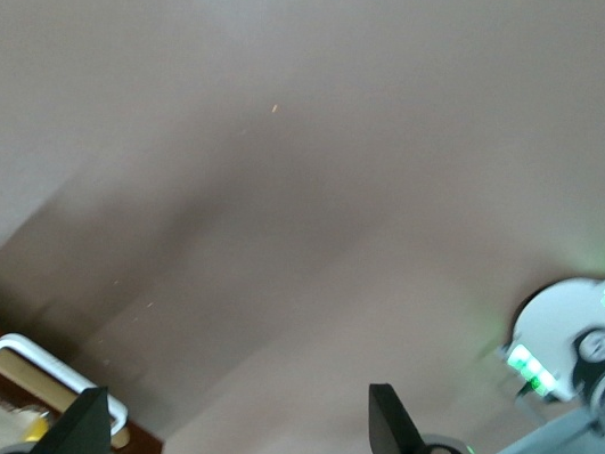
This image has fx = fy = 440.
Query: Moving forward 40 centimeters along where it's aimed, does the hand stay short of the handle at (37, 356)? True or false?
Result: False
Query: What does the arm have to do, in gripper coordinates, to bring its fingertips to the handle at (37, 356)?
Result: Left: 23.1 centimeters / down: 10.4 centimeters / forward: 29.0 centimeters
